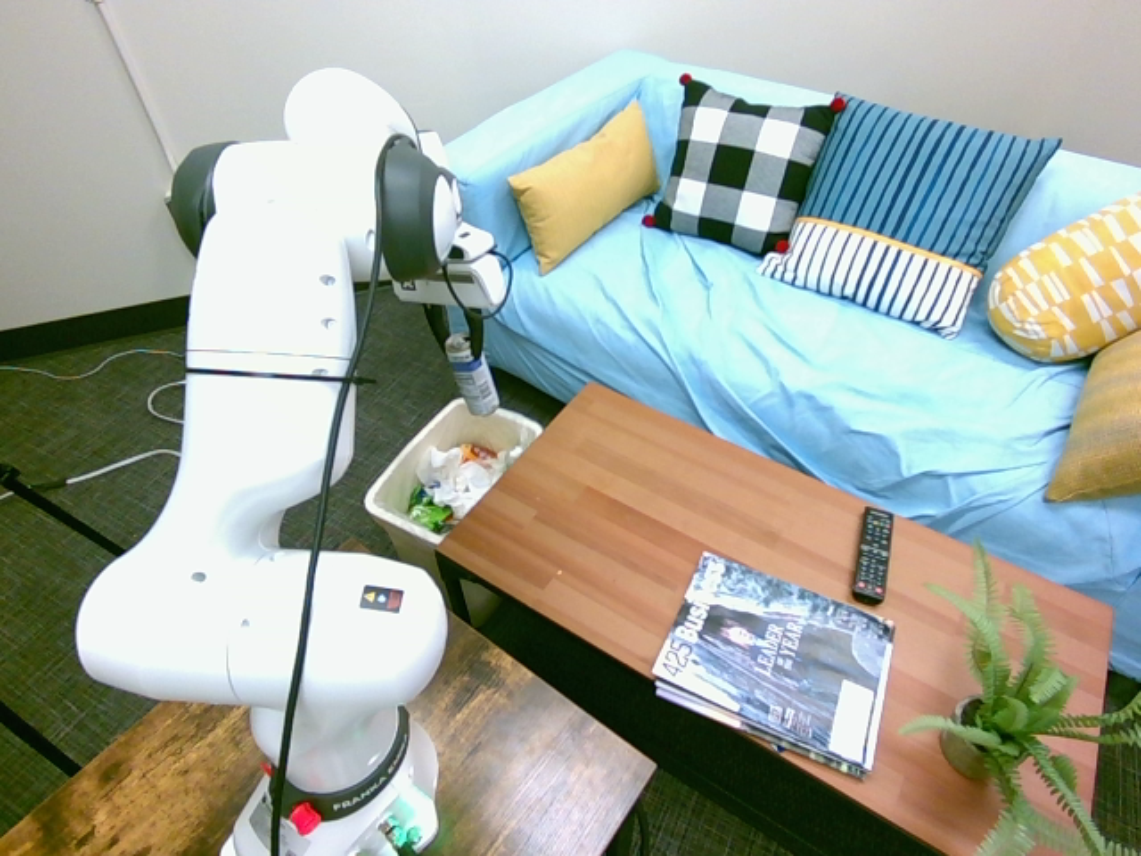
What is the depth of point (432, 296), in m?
1.102
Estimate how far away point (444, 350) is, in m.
1.165
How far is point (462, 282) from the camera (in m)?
1.055
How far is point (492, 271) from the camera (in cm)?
103.9
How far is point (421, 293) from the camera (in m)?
1.110
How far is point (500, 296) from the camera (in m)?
1.058
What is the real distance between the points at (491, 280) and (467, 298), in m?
0.053
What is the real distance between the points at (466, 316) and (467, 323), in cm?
1.2
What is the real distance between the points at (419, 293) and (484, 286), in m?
0.138
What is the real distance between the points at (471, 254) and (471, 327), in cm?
13.6
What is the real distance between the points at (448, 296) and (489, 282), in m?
0.088
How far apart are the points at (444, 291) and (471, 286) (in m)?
0.057
